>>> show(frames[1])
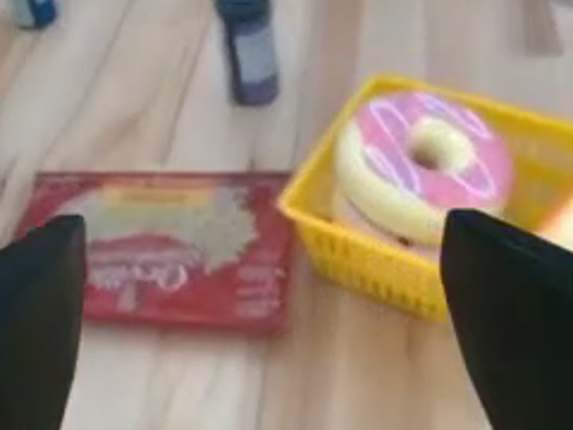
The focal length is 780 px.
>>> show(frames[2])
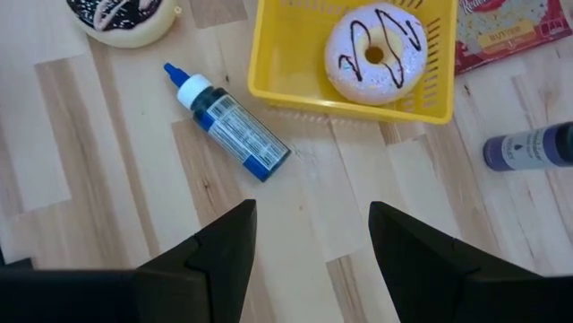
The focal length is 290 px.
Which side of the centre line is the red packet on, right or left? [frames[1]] left
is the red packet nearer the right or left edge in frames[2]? right
